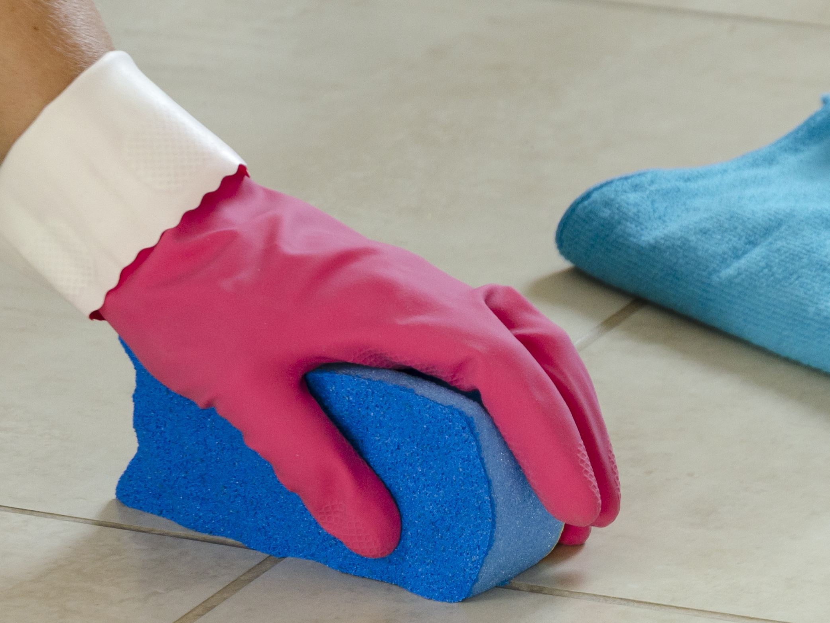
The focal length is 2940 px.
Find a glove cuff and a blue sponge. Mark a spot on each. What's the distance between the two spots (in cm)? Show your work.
Glove cuff: pixel (99, 181), depth ≈ 114.6 cm
Blue sponge: pixel (393, 438), depth ≈ 112.2 cm
Gap in the image plane ≈ 15.4 cm
Depth gap = 114.6 − 112.2 = 2.4 cm
Total distance = √(gap in the image plane² + depth gap²) = √(15.4² + 2.4²) = 15.6 cm
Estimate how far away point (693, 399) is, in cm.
131.6
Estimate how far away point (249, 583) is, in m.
1.15
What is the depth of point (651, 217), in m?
1.42
